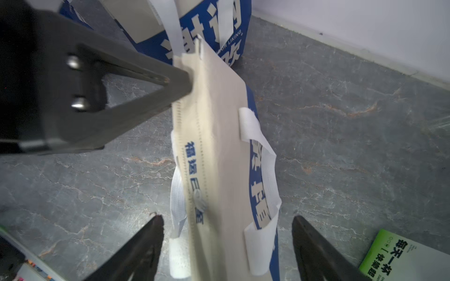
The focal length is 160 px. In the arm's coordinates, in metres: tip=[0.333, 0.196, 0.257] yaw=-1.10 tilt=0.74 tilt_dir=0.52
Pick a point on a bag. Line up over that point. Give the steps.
Bag: pixel (216, 136)
Where the gripper would land: (231, 196)
Offset right in the image ≈ -0.007 m
Offset up in the image ≈ 0.053 m
Image right, in the arm's axes = (cos(yaw), sin(yaw)) = (cos(-1.10), sin(-1.10)) = (0.454, -0.891)
Image up, in the arm's axes = (-sin(yaw), cos(yaw)) = (0.891, 0.454)
Move = offset right · image right + offset up · image up = -0.007 · (0.454, -0.891) + 0.053 · (0.891, 0.454) = (0.044, 0.030) m
New position = tip + move = (0.333, 0.196) + (0.044, 0.030) = (0.377, 0.226) m
Length of the move = √(0.044² + 0.030²) = 0.053 m
Lined up already (within 0.02 m)? 0.053 ≥ 0.02, so no
